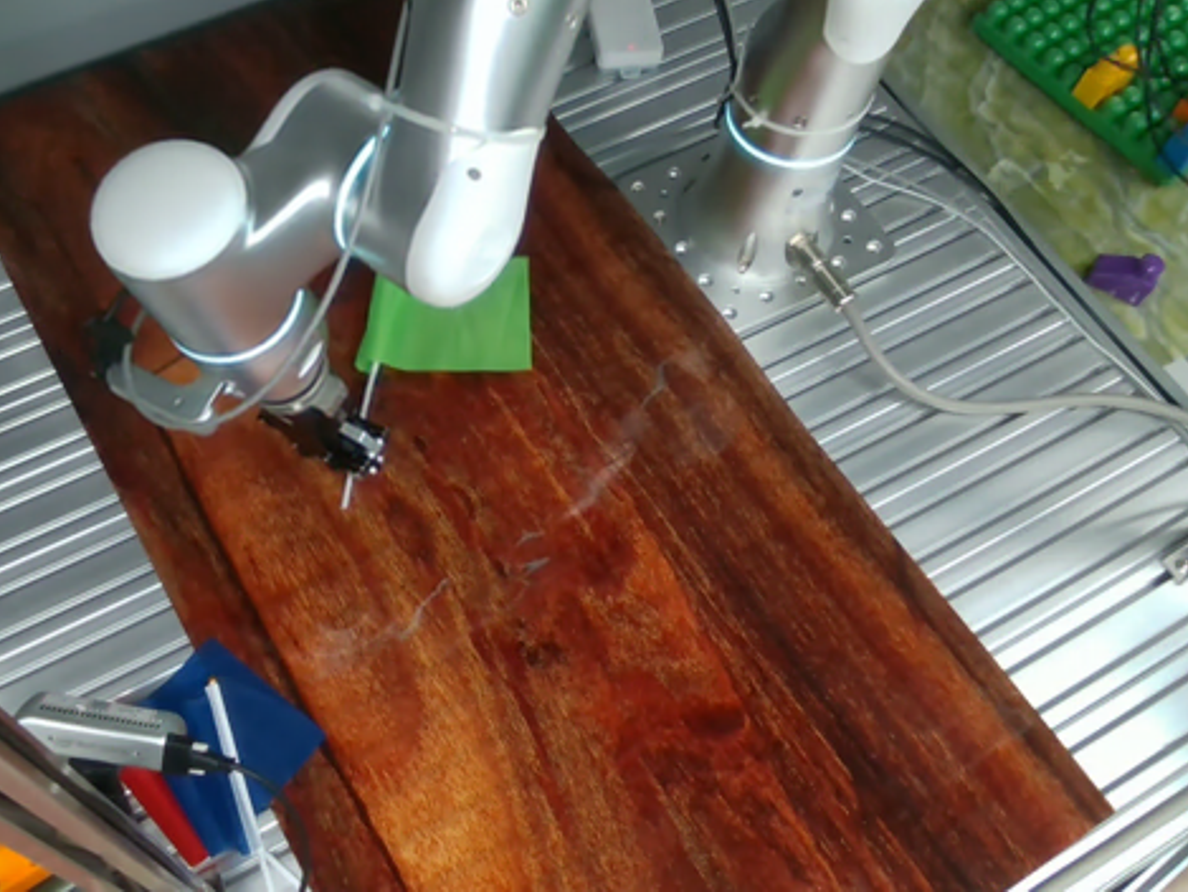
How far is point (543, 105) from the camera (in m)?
0.68
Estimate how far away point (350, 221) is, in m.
0.72
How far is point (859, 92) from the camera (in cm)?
100.6
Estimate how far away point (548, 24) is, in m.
0.65
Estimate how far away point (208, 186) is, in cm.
66.2
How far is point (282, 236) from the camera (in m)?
0.72
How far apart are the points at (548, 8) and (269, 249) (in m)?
0.22
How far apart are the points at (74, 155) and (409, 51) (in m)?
0.20
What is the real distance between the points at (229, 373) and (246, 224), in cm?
14.4
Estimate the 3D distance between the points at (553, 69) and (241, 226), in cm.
20.4
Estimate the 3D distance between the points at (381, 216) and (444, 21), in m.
0.12
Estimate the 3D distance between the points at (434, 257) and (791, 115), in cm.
47.9
